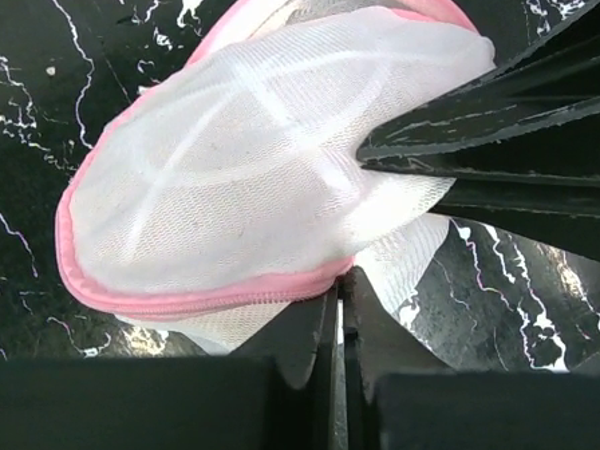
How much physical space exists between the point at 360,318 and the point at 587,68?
2.84 inches

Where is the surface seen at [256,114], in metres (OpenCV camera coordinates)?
(-0.011, -0.030, 0.141)

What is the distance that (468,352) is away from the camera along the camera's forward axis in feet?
0.951

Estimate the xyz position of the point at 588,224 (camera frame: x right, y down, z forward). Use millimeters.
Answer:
(62, 0, 106)

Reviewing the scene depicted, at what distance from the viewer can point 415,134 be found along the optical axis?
4.95 inches

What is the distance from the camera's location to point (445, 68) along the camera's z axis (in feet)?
0.471

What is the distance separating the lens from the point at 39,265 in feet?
0.934

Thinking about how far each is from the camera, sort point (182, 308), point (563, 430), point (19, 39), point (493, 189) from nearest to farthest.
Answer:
point (563, 430) < point (493, 189) < point (182, 308) < point (19, 39)

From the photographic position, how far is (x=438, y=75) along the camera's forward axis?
0.466 ft

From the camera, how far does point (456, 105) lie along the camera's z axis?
5.02 inches

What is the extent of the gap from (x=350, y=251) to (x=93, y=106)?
8.28 inches

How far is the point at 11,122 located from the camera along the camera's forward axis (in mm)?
286

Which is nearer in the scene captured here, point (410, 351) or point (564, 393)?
point (564, 393)

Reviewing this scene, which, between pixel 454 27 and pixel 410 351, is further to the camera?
pixel 454 27

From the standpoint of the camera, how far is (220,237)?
5.43 inches

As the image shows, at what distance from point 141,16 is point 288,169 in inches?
7.94

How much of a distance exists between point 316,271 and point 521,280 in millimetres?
205

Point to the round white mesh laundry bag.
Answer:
(255,181)
